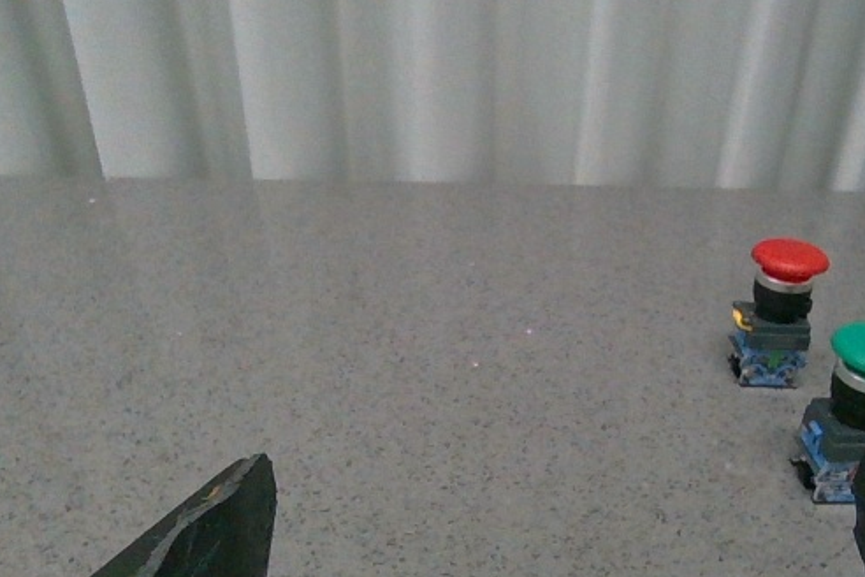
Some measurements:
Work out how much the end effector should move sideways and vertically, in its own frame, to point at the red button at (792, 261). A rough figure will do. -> right by 14cm; down by 8cm
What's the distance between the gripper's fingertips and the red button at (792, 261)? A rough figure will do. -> 29cm
